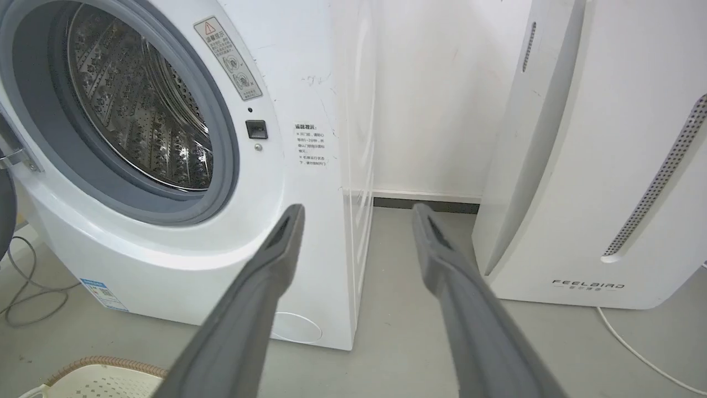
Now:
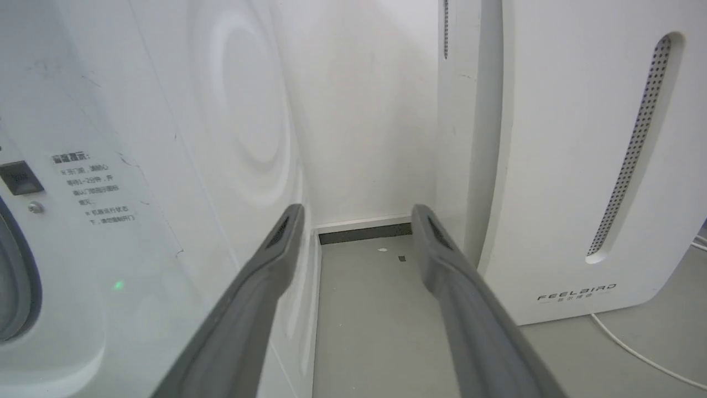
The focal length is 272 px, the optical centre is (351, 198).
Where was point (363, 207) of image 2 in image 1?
[416, 182]
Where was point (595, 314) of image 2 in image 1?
[600, 308]
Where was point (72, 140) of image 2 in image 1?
[311, 118]
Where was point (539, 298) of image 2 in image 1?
[553, 281]
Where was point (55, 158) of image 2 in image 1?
[297, 125]
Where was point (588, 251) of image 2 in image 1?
[605, 252]
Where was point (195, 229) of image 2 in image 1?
[345, 176]
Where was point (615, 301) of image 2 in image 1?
[621, 300]
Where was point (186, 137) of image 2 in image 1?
[348, 119]
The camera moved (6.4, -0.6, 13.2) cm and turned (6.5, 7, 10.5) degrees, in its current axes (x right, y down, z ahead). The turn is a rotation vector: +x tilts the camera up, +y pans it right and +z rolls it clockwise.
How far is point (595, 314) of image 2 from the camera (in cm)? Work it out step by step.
Same point in image 1: (600, 308)
Lens distortion: too large to triangulate
Estimated depth ≈ 52.4 cm
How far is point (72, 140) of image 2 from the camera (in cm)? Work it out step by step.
Same point in image 1: (311, 118)
Lens distortion: too large to triangulate
Estimated depth ≈ 14.0 cm
